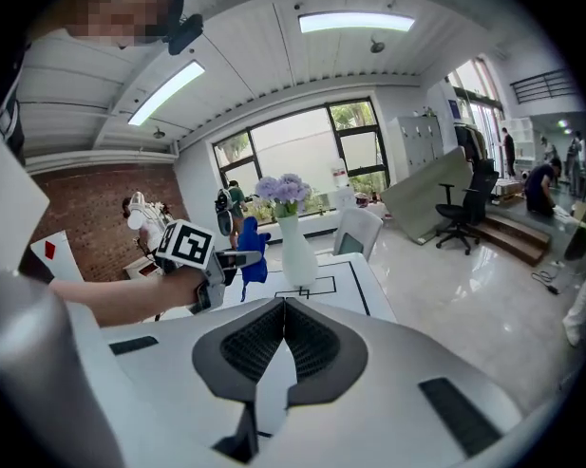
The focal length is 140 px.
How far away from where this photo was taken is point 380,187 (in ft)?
8.863

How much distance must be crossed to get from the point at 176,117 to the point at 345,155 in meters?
3.274

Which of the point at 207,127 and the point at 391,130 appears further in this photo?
the point at 207,127

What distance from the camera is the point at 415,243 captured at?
1654 mm

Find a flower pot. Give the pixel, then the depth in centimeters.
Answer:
[296, 250], 36.9 centimeters

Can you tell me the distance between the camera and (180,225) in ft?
0.610

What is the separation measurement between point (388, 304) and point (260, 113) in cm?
322.4

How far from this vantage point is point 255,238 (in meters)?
0.324

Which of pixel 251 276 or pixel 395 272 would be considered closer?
pixel 251 276

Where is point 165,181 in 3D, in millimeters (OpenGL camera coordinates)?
(-2931, 1193, -2524)

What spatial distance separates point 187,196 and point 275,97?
2916mm

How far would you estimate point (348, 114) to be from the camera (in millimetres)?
2266

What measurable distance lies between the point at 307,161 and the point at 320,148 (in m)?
0.382

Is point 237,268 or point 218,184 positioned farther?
point 218,184

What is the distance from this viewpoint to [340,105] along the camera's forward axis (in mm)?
2221

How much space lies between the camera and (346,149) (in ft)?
8.298

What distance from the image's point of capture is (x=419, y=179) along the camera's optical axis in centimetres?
173.8

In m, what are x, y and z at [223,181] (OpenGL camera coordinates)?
(-1.594, 1.202, -2.992)
